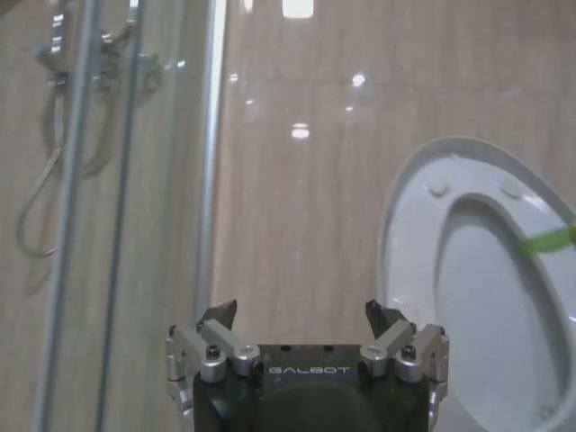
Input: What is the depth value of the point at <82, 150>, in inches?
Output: 15.2 in
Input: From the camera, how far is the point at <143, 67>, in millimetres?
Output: 517 mm
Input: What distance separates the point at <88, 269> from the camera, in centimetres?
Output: 41.5 cm
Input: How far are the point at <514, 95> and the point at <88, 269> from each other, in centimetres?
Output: 111.7 cm
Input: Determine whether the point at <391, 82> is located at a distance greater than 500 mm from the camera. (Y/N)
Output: Y
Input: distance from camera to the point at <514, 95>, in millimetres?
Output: 872 mm
